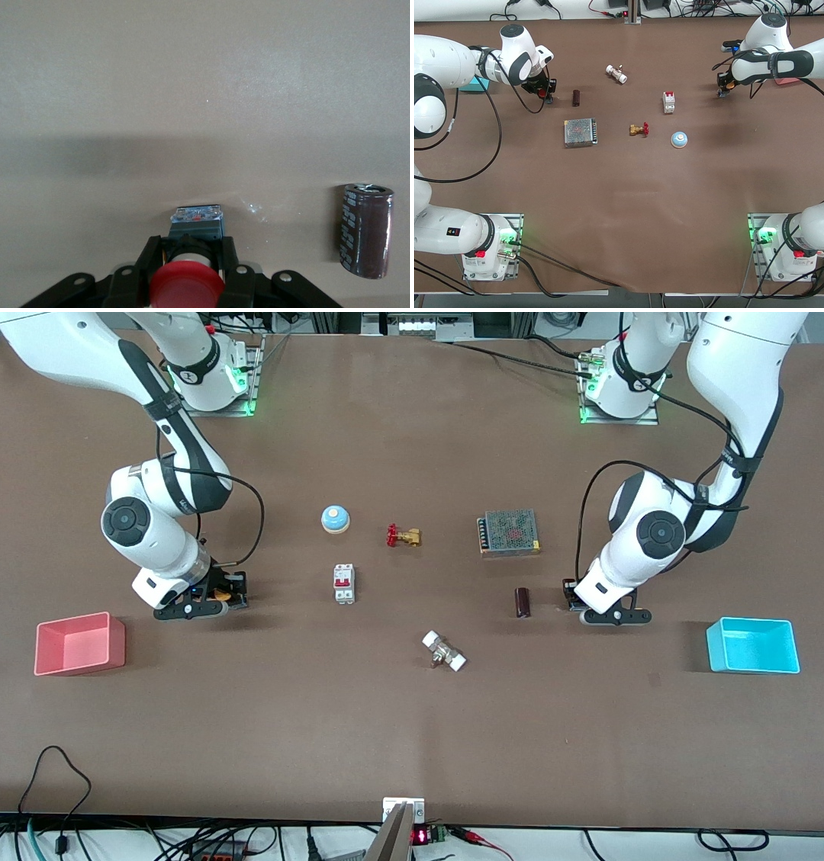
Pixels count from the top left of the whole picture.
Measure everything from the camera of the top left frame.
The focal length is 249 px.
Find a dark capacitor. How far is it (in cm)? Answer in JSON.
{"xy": [365, 232], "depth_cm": 16.7}
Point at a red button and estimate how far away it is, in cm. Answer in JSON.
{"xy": [186, 283], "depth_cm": 11.1}
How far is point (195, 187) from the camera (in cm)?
18.6
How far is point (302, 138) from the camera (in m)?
0.18
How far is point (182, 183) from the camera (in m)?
0.18
